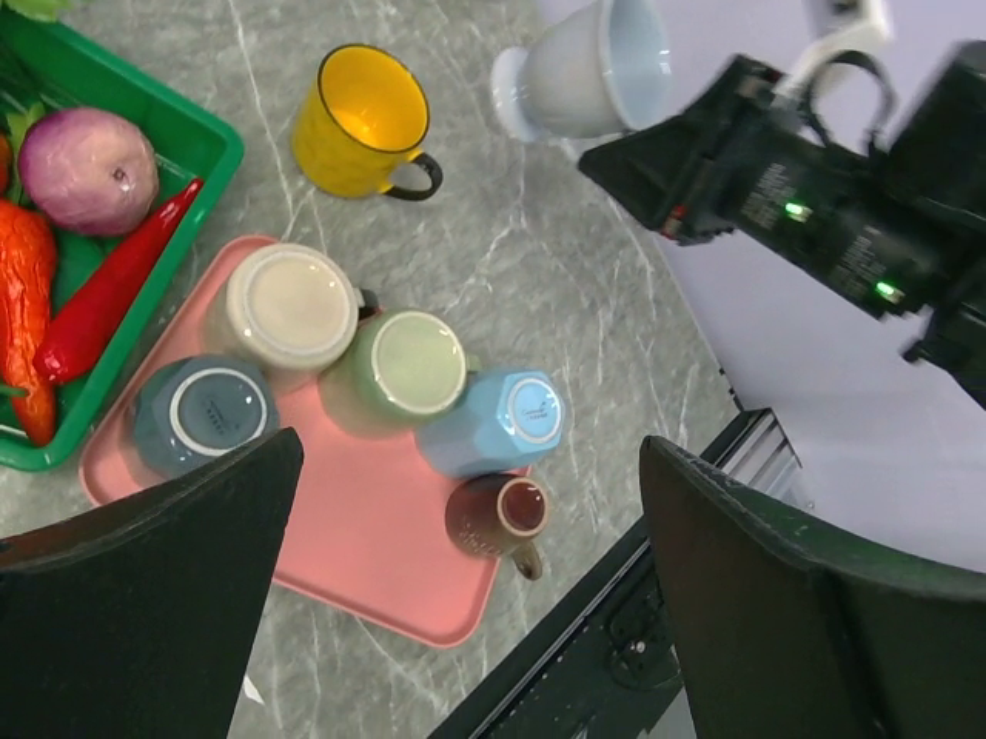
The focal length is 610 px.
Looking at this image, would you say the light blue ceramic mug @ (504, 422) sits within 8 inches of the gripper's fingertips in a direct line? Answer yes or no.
No
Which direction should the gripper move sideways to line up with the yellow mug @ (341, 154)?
Left
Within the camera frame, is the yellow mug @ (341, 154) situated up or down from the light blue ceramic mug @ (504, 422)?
Up
